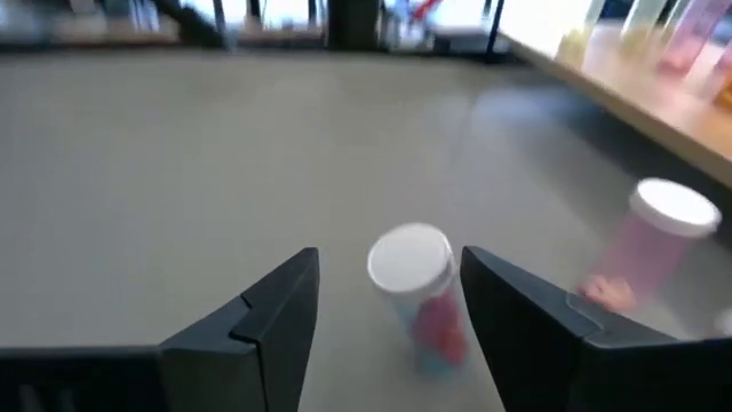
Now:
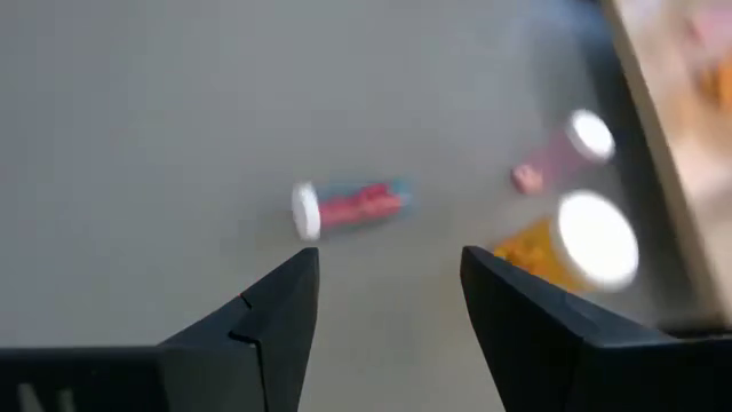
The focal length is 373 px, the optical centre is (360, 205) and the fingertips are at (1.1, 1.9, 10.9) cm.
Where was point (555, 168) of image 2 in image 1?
[642, 268]
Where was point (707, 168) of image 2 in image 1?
out of view
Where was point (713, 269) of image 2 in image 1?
out of view
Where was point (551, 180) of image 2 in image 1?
[644, 287]
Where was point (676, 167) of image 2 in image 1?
out of view
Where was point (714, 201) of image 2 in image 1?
out of view
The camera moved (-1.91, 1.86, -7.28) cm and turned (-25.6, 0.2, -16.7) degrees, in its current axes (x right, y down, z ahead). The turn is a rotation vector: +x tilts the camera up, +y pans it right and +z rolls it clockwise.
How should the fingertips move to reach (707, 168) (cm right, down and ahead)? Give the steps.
In image 1: out of view, so can't triangulate
Depth ≈ 24.4 cm
Right of the camera ≈ 23.1 cm
Down from the camera ≈ -2.4 cm
From the fingertips = (right, down, depth) - fingertips = (23.1, -2.4, 24.4) - (1.1, 1.9, 10.9) = (22.0, -4.3, 13.5) cm
Is that point where the fingertips would close? no
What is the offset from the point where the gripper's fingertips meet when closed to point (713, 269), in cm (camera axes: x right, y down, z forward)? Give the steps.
In image 1: out of view, so can't triangulate
Depth ≈ 21.4 cm
Right of the camera ≈ 20.6 cm
Down from the camera ≈ 3.7 cm
From the fingertips = (right, down, depth) - fingertips = (20.6, 3.7, 21.4) - (1.1, 1.9, 10.9) = (19.5, 1.8, 10.5) cm
Is that point where the fingertips would close? no
